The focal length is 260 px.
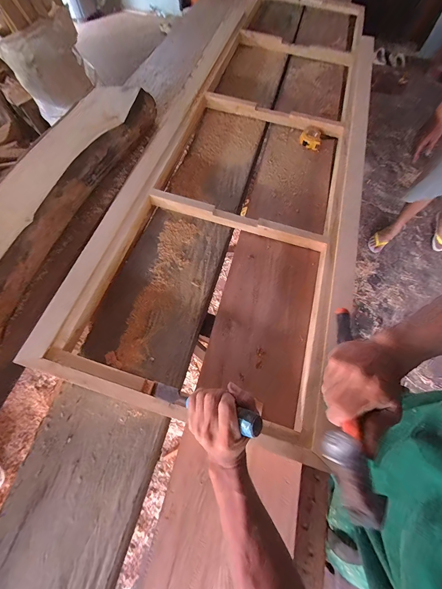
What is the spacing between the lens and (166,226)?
0.659 m

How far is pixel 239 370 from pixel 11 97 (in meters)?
2.134

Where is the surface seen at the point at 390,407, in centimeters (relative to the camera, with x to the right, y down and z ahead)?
(19.3, 12.7, 30.0)

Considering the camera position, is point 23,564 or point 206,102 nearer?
point 23,564

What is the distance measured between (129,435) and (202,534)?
0.197 m

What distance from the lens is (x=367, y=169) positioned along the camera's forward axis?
1.721 meters

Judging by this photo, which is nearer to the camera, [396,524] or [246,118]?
[396,524]

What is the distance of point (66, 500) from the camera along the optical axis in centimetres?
43.4

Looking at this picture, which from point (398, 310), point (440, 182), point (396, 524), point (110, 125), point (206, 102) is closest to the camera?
point (396, 524)

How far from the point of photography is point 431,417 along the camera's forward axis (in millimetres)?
361

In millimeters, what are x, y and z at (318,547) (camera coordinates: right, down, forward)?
(171, 441, 472)

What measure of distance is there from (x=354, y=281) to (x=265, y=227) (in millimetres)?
1072

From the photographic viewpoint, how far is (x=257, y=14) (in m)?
1.081

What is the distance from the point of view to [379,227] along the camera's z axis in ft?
5.268

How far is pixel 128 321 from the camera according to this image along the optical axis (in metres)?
0.562

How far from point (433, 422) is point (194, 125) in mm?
913

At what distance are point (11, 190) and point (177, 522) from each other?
0.747m

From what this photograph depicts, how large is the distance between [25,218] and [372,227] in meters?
1.766

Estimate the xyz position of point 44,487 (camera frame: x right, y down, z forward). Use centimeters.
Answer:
(-29.9, 32.6, 44.4)

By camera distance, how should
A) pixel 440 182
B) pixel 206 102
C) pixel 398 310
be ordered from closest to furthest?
pixel 206 102, pixel 440 182, pixel 398 310

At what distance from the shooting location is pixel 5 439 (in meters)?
1.170

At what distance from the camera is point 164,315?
0.565m

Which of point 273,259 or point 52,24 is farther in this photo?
point 52,24
